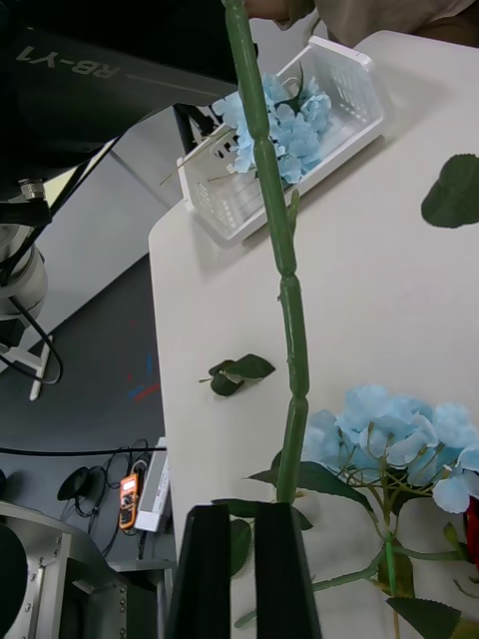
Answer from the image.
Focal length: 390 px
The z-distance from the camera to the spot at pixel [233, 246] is 72.0 centimetres.
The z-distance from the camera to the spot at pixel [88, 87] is 12.4 centimetres.
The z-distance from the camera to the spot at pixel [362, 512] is 37.3 centimetres.
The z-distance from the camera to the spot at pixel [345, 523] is 37.7 centimetres.
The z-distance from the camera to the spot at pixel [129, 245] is 271.4 centimetres.
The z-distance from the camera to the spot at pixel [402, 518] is 35.0 centimetres.
